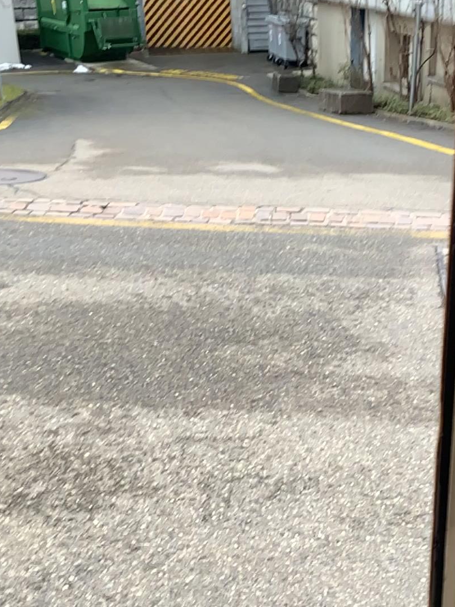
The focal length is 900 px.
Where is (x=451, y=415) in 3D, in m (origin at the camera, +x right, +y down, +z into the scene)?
(0.21, 0.10, 0.81)

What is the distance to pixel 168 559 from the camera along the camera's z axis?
260cm

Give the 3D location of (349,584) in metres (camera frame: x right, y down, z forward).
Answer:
(0.34, 0.79, 2.47)

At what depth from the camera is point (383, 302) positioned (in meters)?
4.66

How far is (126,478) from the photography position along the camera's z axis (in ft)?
9.95

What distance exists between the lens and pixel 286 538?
2686 millimetres

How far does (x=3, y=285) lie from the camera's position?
16.2 ft

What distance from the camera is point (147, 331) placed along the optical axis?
433cm

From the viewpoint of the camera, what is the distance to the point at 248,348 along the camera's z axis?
4128 millimetres

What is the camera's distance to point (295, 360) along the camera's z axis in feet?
13.1

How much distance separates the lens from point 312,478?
3007 millimetres
